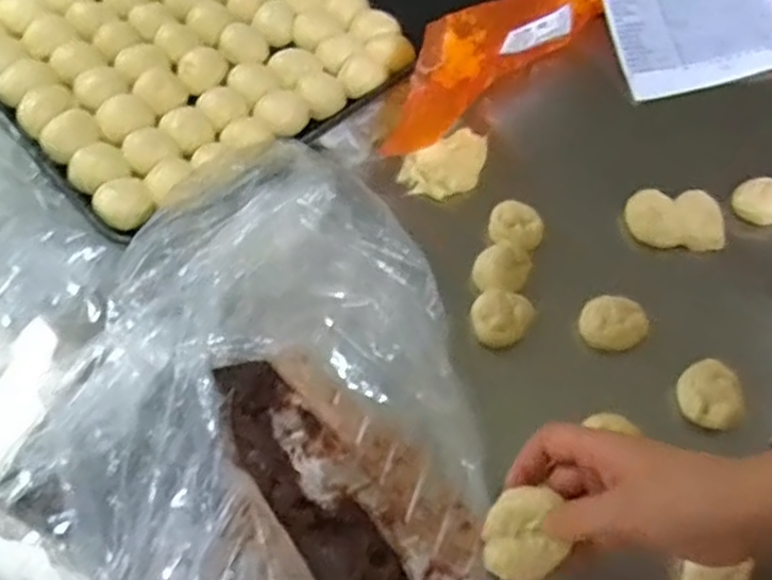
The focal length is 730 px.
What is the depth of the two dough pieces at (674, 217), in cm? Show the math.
Edges: (622, 219), (724, 221)
True size ≈ 10.0 cm
Apparent size = sqrt((724 - 622)^2 + (221 - 219)^2) = 102 px
Distance = focal length * true size / apparent size = 730 * 10.0 / 102 = 71.6 cm
